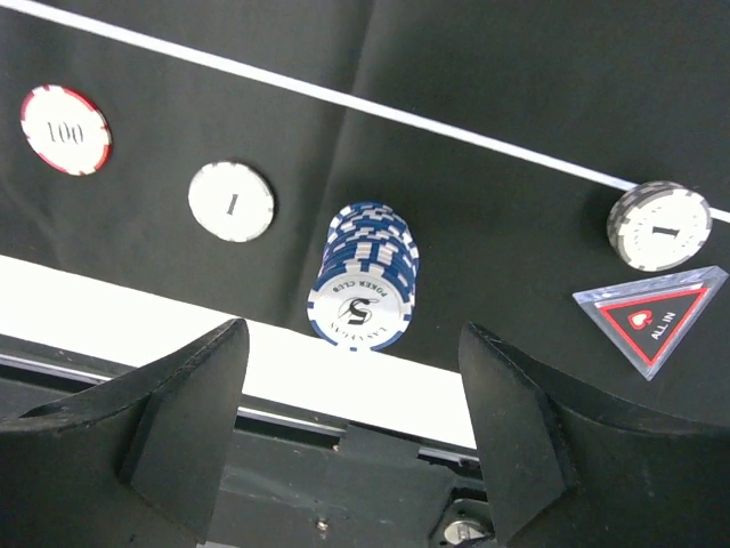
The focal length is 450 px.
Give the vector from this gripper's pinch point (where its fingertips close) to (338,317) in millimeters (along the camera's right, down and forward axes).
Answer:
(-7, -1, 25)

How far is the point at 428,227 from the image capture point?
22.6 centimetres

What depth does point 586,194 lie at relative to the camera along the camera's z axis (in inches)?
8.42

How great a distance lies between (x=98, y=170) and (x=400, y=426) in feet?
0.752

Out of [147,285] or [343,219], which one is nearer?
[343,219]

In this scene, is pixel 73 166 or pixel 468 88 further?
pixel 73 166

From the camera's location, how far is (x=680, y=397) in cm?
26.9

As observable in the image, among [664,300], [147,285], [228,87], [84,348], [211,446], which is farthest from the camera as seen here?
[84,348]

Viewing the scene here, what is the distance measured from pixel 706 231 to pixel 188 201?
0.243 m

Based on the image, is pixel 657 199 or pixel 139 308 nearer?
pixel 657 199

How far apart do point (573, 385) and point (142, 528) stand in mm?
85

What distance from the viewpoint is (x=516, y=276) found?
0.776ft

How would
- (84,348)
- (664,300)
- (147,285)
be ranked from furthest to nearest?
1. (84,348)
2. (147,285)
3. (664,300)

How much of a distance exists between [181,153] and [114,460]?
17.7cm

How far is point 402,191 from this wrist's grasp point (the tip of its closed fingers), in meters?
0.092

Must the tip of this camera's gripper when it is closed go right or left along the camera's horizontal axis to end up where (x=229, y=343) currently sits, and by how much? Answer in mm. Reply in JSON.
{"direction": "left", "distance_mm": 34}

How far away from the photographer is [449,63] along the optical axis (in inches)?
7.48

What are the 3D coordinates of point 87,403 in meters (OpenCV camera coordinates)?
(-0.048, 0.023, 0.077)

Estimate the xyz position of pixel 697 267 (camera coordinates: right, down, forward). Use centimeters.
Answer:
(17.2, -0.2, 22.7)

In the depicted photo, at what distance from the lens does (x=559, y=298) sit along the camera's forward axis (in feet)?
0.791

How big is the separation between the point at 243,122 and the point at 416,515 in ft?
0.986

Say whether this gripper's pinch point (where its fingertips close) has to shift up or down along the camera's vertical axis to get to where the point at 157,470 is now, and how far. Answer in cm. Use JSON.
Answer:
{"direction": "down", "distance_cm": 1.8}

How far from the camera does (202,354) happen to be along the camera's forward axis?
0.107 meters

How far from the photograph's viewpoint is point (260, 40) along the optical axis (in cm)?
18.9

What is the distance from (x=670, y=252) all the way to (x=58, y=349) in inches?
13.57

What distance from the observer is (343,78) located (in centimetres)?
19.5

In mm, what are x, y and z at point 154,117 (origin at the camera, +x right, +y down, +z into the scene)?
(-96, -72, 206)
